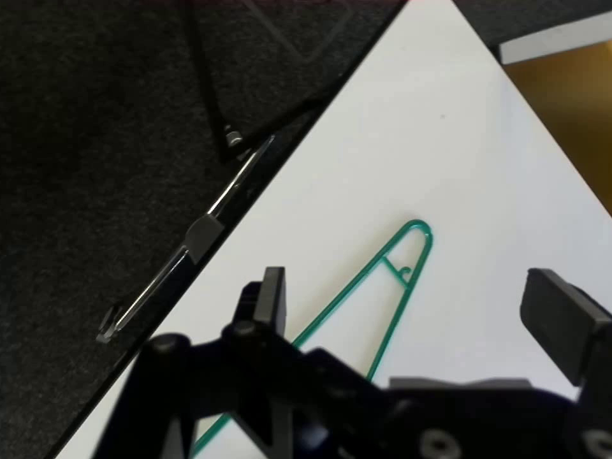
Query: Out of pixel (240, 47) and pixel (194, 278), which is closer in?
Result: That's pixel (194, 278).
Query: I'm trying to figure out if pixel (493, 142) or pixel (37, 374) is closer to the camera. Which?
Result: Closer: pixel (493, 142)
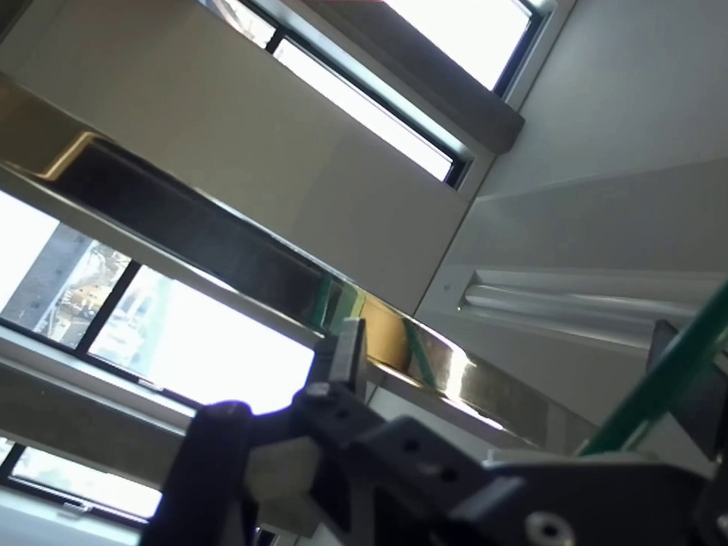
Query: Out of pixel (119, 427) and pixel (464, 324), which is closer in?
Result: That's pixel (464, 324).
Query: I'm trying to figure out if pixel (381, 107) or pixel (115, 453) is closer to the camera. Which?
Result: Closer: pixel (115, 453)
